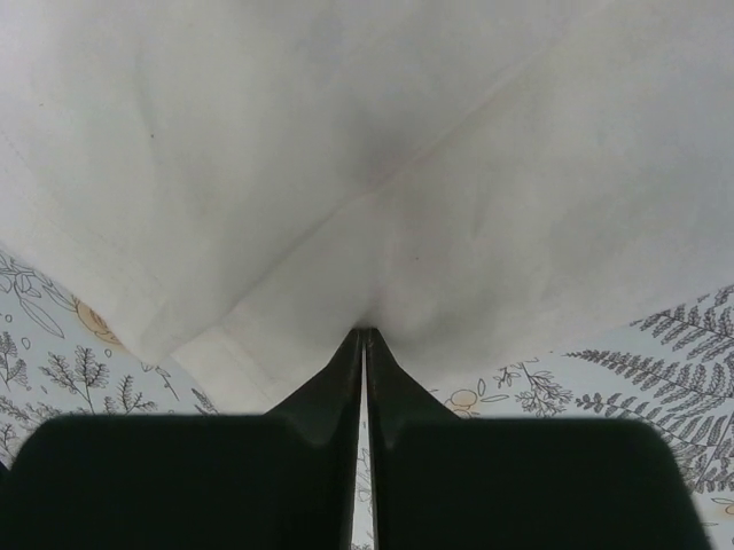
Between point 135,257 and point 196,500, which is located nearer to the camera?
point 196,500

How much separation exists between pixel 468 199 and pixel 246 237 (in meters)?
0.07

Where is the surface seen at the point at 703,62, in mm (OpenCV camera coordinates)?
(73, -47, 97)

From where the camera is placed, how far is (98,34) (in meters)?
0.12

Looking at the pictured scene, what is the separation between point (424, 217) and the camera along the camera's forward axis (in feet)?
0.43

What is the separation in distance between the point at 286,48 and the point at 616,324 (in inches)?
4.78

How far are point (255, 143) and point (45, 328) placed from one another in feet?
0.40

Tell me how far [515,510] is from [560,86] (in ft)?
0.34

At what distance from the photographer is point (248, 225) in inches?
5.55

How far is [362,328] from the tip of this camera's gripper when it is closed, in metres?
0.007

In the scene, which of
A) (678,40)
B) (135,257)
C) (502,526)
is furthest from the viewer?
(135,257)

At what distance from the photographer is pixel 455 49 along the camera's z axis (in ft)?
0.34

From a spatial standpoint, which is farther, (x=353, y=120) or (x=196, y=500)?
(x=353, y=120)

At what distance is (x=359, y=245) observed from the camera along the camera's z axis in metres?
0.14

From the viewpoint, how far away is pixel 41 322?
0.17 metres

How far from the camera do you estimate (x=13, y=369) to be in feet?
0.64

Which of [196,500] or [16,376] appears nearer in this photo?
[196,500]

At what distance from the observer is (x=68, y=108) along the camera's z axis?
0.13m

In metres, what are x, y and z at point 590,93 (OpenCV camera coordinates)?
(0.053, -0.044, 0.106)

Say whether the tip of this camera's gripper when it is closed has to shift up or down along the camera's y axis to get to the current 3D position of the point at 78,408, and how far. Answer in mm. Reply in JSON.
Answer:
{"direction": "down", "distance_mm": 40}

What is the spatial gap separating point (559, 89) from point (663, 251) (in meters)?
0.05

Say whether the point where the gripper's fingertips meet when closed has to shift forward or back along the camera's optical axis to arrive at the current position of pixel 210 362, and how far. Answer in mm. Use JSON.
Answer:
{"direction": "forward", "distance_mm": 29}

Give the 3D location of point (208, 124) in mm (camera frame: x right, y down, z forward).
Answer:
(-45, -44, 126)

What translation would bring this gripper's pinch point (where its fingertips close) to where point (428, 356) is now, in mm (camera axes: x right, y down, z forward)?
(23, 8, 8)

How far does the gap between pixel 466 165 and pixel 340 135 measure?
0.115ft

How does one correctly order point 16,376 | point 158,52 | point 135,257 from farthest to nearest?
point 16,376 → point 135,257 → point 158,52

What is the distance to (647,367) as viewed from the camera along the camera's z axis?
142 mm
